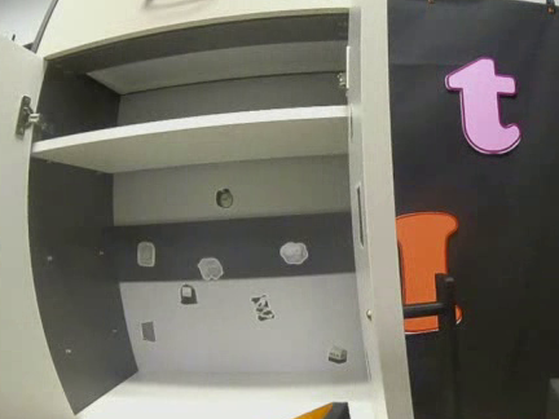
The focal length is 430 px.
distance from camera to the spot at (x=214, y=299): 13 in.
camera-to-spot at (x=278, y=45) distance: 10 in.
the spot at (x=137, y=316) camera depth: 14 in.
